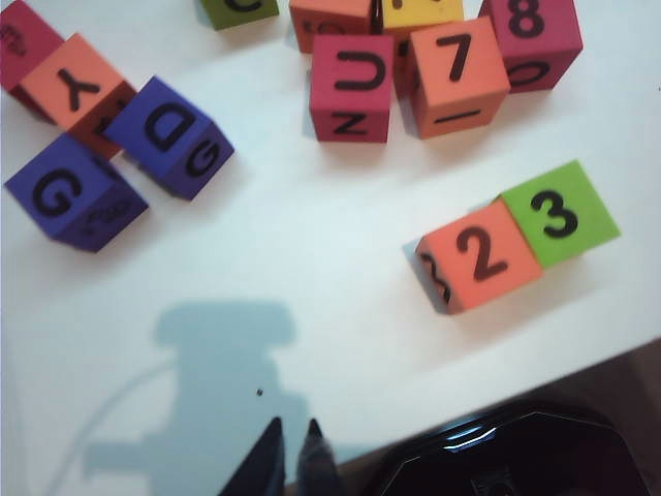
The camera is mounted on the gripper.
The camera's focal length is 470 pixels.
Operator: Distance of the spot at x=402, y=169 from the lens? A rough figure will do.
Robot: 13in
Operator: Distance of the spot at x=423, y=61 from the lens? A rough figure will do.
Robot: 11in
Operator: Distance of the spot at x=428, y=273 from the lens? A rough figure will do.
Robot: 12in
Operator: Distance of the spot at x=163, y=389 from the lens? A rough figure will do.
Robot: 12in
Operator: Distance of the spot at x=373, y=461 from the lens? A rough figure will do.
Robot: 40in
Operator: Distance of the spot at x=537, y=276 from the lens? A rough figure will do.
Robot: 10in
